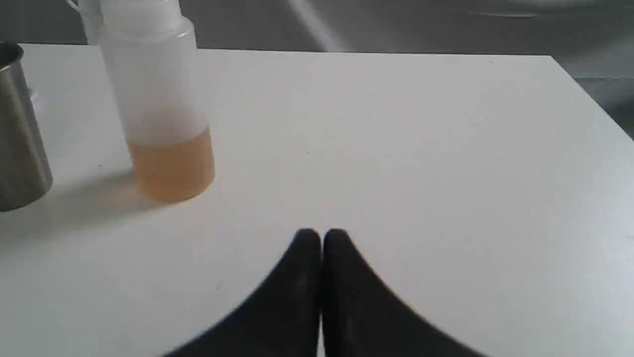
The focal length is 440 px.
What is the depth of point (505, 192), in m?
0.415
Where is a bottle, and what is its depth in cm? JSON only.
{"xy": [148, 38], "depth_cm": 31.3}
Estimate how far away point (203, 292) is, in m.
0.309
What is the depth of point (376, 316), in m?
0.074
